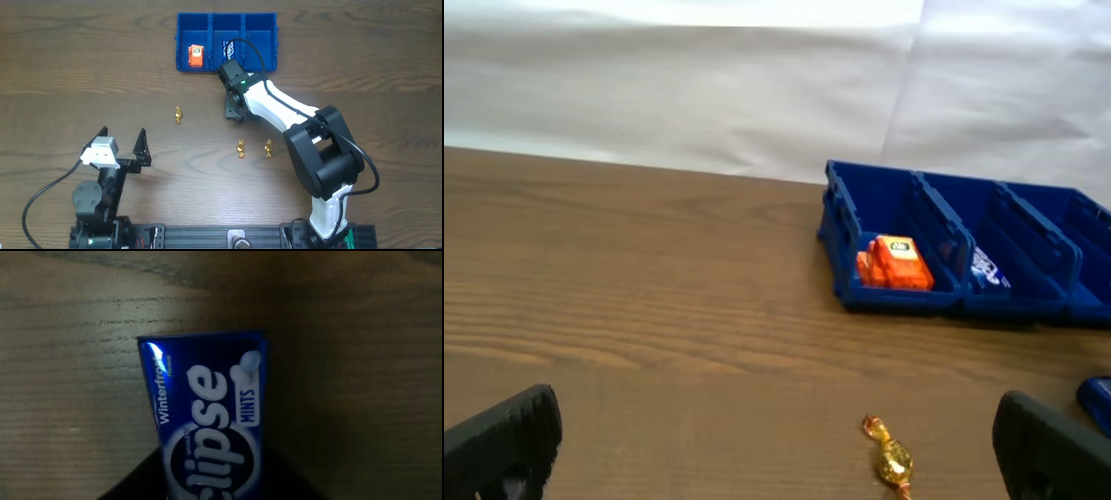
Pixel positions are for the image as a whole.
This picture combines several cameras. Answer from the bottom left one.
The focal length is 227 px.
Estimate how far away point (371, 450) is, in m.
0.097
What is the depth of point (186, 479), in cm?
6.9
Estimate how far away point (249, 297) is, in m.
0.081
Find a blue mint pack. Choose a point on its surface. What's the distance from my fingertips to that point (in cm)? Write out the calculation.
Where the fingertips would meet: pixel (220, 447), depth: about 9.9 cm
Blue mint pack: pixel (208, 410), depth: about 6.6 cm
Forward = object depth - fingertip depth = 6.6 - 9.9 = -3.3 cm
Right of the fingertips: about -0.4 cm
Down from the fingertips: about -2.1 cm
Distance = sqrt(forward^2 + right^2 + down^2) = sqrt((-3.3)^2 + (-0.4)^2 + (-2.1)^2) = 3.9 cm
